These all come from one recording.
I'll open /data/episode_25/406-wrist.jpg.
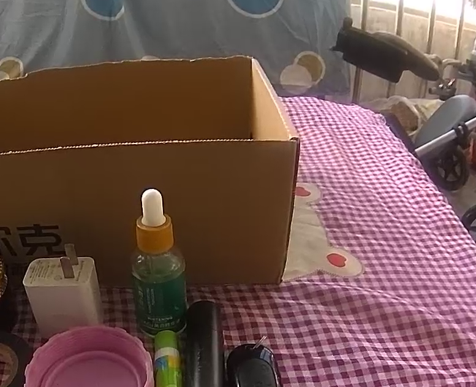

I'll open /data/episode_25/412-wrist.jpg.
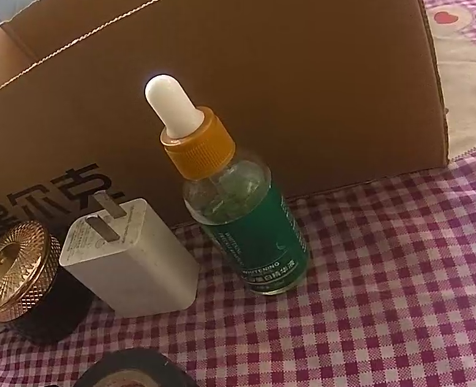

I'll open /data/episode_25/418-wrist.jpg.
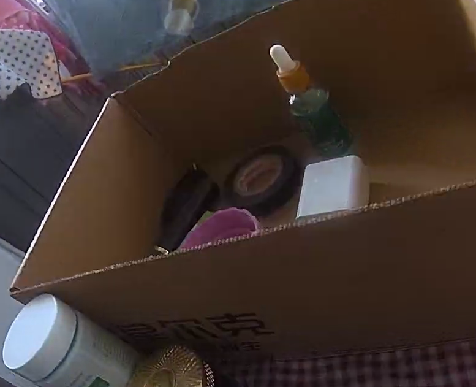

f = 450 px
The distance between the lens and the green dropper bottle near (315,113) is 31.1 centimeters.
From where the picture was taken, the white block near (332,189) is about 27.7 centimeters away.
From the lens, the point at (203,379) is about 22.1 centimeters away.
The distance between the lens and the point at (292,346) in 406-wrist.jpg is 27.1 centimeters.
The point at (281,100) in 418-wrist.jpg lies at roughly 36.6 centimeters from the camera.
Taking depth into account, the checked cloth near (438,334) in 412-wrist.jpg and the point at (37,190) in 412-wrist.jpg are 19.3 centimeters apart.
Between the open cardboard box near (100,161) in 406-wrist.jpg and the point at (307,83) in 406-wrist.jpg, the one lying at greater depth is the point at (307,83) in 406-wrist.jpg.
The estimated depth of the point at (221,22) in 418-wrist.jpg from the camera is 160.7 centimeters.
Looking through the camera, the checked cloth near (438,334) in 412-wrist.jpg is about 14.1 centimeters away.
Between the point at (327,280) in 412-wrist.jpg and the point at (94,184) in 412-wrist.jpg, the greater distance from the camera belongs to the point at (94,184) in 412-wrist.jpg.
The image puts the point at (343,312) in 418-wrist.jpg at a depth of 20.0 centimeters.
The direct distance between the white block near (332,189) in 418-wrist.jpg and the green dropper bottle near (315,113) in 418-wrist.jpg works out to 6.3 centimeters.
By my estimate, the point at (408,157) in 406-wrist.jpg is 51.7 centimeters from the camera.
